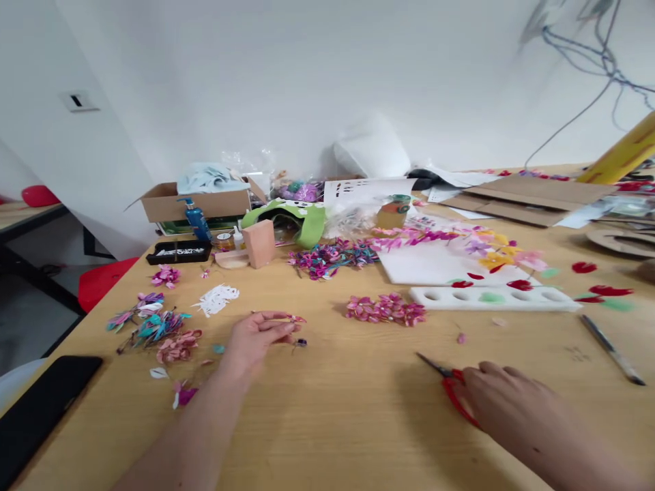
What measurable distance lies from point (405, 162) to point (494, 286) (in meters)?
0.912

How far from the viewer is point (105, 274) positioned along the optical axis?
78.9 centimetres

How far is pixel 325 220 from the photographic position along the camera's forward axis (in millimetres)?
607

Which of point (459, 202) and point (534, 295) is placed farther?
point (459, 202)

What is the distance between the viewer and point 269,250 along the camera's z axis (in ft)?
1.729

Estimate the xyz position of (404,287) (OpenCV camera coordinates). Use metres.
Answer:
(0.155, 0.118, 0.516)

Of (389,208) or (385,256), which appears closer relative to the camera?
(385,256)

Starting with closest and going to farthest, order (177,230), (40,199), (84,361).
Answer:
(84,361)
(177,230)
(40,199)

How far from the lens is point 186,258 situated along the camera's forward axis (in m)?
0.512

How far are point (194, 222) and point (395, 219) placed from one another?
58.5cm

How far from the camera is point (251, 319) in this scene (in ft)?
1.014

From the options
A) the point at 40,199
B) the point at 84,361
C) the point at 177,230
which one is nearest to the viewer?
the point at 84,361

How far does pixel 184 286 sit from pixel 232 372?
0.307 m

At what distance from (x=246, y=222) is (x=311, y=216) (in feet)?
0.592

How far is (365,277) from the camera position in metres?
0.536

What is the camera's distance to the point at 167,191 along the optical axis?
2.103ft

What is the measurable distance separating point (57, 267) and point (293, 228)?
2350 mm

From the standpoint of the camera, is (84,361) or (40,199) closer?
(84,361)

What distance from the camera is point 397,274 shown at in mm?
531

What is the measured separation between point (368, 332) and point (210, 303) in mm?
311

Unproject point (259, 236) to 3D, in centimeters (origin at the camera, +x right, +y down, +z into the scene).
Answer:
(-15.0, -2.6, 45.8)

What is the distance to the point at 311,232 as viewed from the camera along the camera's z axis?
558 mm

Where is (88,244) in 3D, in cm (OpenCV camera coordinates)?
(-149.0, -0.9, 100.7)
